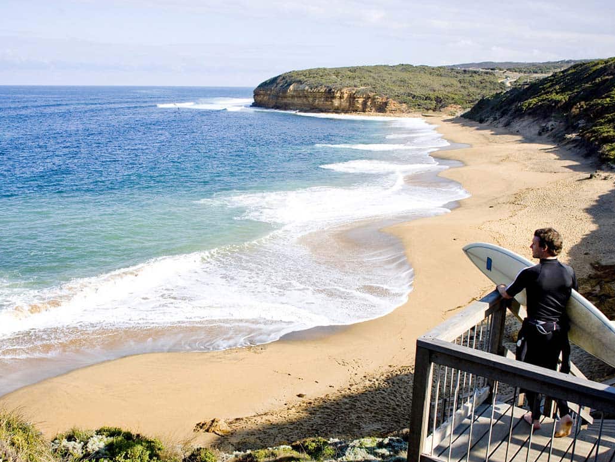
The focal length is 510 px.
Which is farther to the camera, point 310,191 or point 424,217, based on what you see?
point 310,191

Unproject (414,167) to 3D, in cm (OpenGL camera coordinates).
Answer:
(660, 388, -3107)

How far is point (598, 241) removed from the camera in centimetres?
1363

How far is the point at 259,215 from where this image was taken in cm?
1968

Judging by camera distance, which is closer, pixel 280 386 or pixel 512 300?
pixel 512 300

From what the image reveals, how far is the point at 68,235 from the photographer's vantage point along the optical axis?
17096mm

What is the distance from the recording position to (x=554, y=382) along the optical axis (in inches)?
112

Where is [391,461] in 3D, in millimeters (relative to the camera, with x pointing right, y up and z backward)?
(866, -2376, -5173)

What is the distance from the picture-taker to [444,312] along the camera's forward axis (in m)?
10.8

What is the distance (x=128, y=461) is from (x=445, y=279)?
30.1 feet

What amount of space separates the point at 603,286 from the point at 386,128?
5306 centimetres

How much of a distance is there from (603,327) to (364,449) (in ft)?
9.49

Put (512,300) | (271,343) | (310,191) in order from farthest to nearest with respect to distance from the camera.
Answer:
(310,191)
(271,343)
(512,300)

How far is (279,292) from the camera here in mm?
12318

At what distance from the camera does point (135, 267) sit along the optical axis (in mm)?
14298

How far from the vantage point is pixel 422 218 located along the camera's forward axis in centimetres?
1854

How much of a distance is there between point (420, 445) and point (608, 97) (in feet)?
130

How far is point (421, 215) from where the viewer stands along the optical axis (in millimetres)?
19258

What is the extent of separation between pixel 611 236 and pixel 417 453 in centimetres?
1289

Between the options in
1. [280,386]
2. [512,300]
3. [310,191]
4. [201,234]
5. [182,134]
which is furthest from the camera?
[182,134]

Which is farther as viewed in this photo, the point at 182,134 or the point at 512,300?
the point at 182,134

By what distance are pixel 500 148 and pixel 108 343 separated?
3246 cm

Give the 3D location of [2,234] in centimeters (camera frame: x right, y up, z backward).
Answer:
(-1037, -10, -1734)
